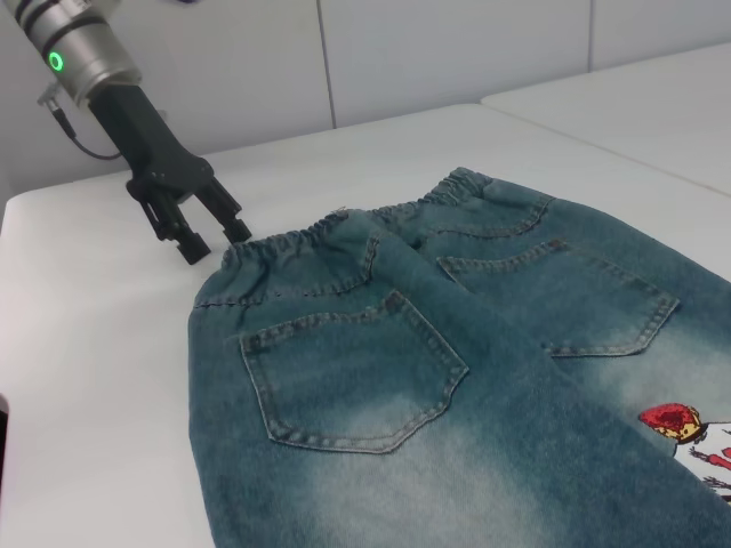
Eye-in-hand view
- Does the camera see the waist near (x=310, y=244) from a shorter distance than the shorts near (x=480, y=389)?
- Nope
